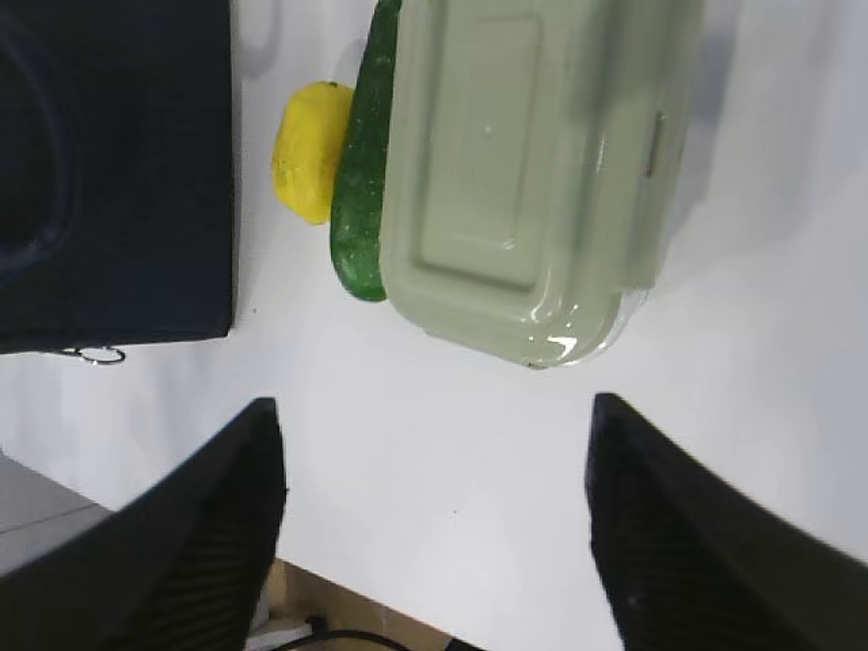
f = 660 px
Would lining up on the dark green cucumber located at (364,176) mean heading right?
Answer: no
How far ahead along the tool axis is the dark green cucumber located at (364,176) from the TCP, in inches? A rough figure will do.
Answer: Approximately 7 in.
